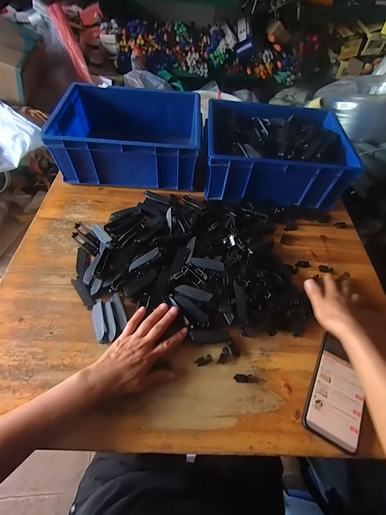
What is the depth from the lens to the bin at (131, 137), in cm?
64.5
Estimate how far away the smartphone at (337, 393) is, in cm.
38.8
